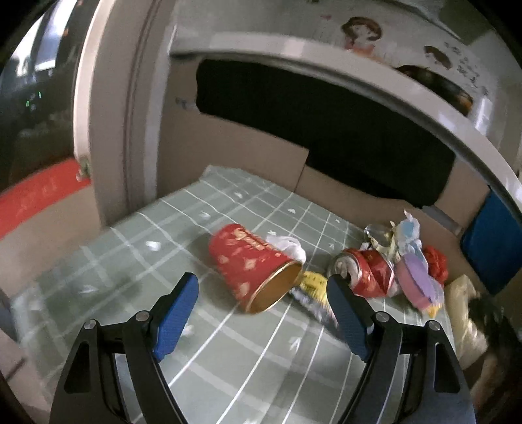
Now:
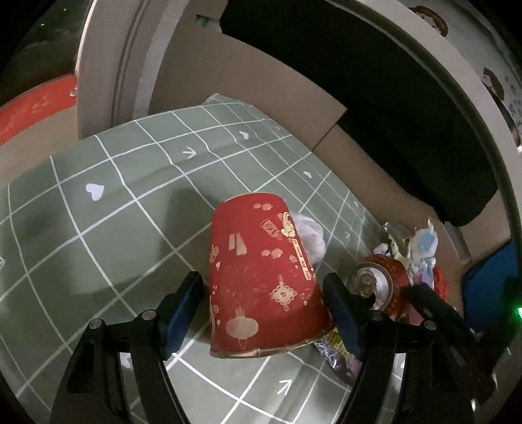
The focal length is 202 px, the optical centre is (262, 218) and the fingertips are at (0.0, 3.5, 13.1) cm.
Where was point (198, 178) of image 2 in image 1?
[214, 230]
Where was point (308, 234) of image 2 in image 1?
[289, 246]
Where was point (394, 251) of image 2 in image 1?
[375, 245]
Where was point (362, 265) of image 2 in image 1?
[336, 256]
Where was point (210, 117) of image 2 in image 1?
[211, 187]
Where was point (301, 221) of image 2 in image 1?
[283, 239]
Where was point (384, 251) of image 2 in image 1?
[365, 247]
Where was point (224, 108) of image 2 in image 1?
[219, 177]
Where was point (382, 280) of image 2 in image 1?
[354, 263]
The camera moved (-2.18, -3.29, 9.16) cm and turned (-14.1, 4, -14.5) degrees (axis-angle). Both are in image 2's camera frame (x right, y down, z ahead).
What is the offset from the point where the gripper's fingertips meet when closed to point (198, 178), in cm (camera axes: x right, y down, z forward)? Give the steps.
In image 1: (214, 230)
Lens distortion: too large to triangulate
Depth ≈ 16.3 cm
Right of the camera ≈ -5.4 cm
Down from the camera ≈ -3.4 cm
Offset = (right, down, depth) − fingertips = (-5.4, -3.4, 16.3) − (0.0, 3.5, 13.1) = (-5.4, -6.9, 3.2) cm
Between the fingers? no
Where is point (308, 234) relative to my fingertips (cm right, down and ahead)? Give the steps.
In image 1: (289, 246)
Lens distortion: small
Without the rotation = (289, 246) rotated by (14.1, -4, 14.5) degrees = (273, 201)
Shift in x = 273 − 308 = -35 px
Pixels from centre = 273 − 262 = 11 px
Depth = (focal length × move right − pixels from centre × move ahead) / shift = (202 × (-2.18) − 11 × 9.16) / (-35) = (-440.36 − 100.76) / (-35) = -541.12 / (-35) = 15.5 cm
Right of the camera = (x − centre x) × depth / focal length = (308 − 262) × 15.5 / 202 = 3.5 cm
Down from the camera = (y − centre y) × depth / focal length = (234 − 218) × 15.5 / 202 = 1.2 cm
Offset = (right, down, depth) − fingertips = (3.5, 1.2, 15.5) − (0.0, 3.5, 13.1) = (3.5, -2.3, 2.4) cm
Between the fingers? no
